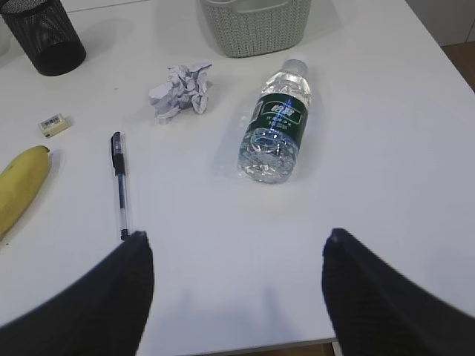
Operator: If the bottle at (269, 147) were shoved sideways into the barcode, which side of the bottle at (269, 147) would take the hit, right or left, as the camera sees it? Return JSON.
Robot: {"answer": "left"}
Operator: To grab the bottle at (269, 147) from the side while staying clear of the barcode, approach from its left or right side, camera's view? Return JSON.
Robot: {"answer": "right"}
